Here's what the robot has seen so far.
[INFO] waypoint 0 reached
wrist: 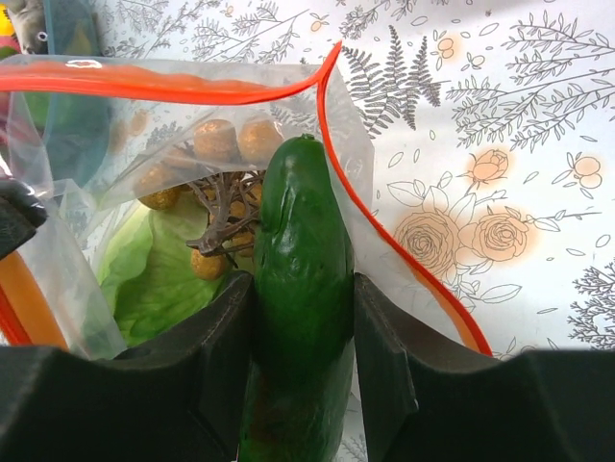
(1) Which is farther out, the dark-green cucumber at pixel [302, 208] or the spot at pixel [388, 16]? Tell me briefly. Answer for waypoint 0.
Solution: The spot at pixel [388, 16] sits farther back.
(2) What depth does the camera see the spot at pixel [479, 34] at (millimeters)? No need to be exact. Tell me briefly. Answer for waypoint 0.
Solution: About 221 millimetres from the camera.
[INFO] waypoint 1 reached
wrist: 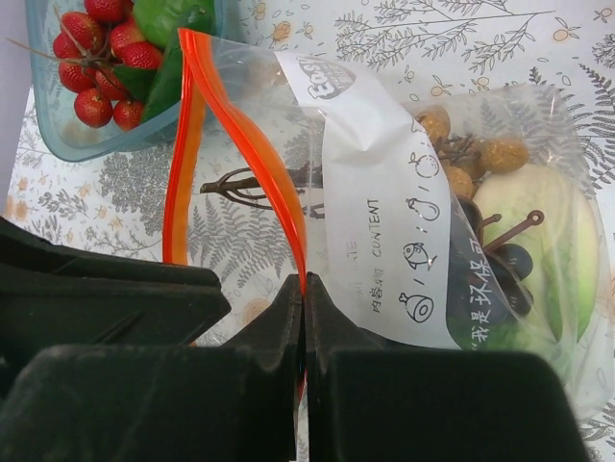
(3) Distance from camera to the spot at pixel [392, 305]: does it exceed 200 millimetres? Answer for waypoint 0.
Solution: nope
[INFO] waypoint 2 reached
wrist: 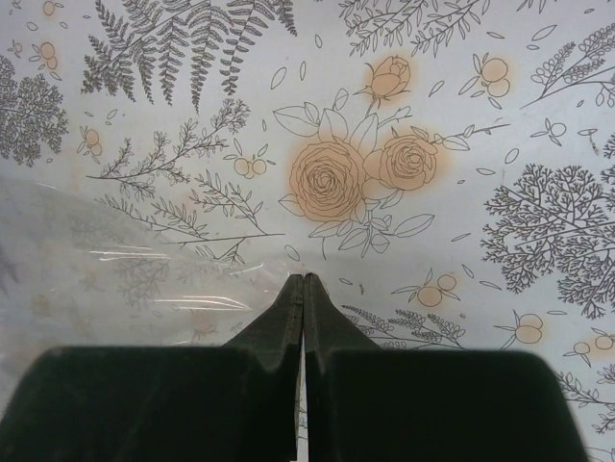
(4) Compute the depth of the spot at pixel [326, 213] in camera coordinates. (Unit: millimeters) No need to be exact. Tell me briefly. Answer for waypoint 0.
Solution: Maybe 122 millimetres.
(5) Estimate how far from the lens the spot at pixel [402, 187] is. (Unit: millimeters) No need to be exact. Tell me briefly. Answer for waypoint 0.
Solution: Somewhere near 236 millimetres.
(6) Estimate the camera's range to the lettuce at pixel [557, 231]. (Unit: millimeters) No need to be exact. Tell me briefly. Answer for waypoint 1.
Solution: The lettuce at pixel [557, 231] sits about 243 millimetres away.
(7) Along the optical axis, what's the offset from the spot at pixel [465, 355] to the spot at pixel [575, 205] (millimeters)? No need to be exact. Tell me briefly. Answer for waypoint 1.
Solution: By about 212 millimetres.
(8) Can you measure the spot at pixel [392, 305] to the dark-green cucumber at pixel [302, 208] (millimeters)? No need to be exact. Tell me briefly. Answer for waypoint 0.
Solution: 40 millimetres
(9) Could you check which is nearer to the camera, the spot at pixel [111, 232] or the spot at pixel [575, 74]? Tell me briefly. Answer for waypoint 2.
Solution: The spot at pixel [575, 74] is in front.
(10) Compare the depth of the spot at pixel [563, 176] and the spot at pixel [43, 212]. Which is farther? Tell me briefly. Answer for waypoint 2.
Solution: The spot at pixel [43, 212], I'd say.
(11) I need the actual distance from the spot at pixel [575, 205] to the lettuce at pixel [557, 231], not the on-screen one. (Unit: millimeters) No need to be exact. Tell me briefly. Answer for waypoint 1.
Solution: About 22 millimetres apart.
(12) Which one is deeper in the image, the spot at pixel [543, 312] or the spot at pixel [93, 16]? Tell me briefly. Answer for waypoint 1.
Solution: The spot at pixel [93, 16] is farther.
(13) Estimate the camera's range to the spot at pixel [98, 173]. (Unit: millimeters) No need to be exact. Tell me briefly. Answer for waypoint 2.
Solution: It's roughly 237 millimetres from the lens.
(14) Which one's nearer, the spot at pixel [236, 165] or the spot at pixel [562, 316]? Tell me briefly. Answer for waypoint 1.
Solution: The closer one is the spot at pixel [562, 316].
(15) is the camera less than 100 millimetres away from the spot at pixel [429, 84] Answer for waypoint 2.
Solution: nope
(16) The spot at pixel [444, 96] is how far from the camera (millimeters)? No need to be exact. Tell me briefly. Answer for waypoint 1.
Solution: 297 millimetres from the camera.
